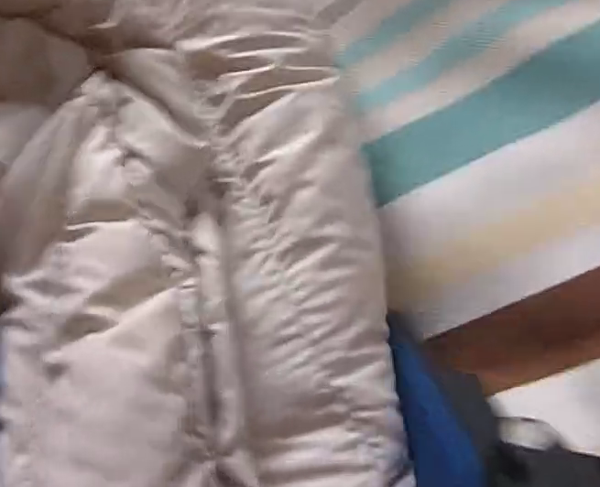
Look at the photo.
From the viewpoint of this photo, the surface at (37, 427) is 82 millimetres away.
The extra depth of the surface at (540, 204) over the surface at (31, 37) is 21 millimetres.
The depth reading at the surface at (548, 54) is 137 millimetres.
